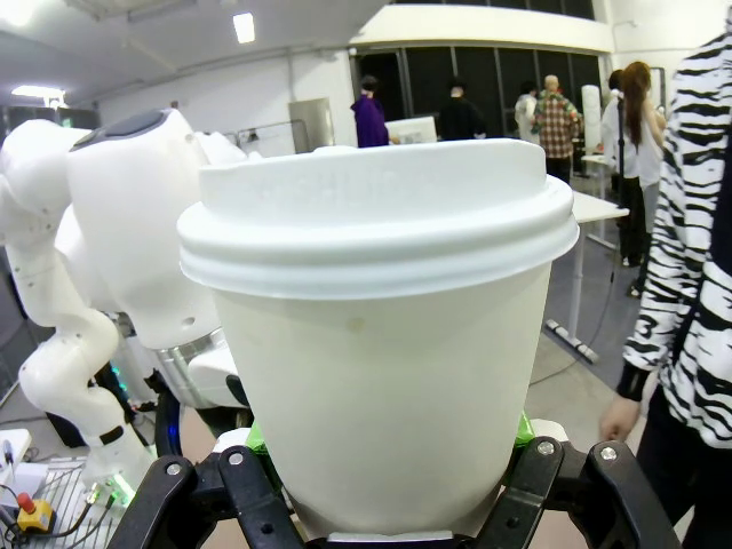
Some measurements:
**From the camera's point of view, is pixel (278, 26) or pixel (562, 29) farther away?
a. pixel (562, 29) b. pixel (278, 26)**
a.

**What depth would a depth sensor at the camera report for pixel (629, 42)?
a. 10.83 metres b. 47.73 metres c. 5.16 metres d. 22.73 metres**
c.

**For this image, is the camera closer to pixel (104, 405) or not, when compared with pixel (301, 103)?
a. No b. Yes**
b.

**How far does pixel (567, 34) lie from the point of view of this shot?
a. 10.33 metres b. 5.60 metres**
b.

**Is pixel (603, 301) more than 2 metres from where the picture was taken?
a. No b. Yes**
b.

